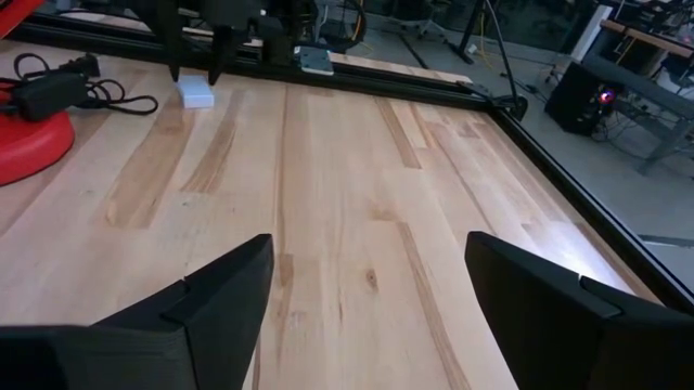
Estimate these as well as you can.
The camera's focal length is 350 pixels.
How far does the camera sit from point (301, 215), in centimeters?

32

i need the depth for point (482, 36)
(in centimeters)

379

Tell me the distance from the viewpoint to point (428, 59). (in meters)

3.36

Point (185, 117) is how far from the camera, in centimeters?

41

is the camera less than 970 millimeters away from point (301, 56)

yes

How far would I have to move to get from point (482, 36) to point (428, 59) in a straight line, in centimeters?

91

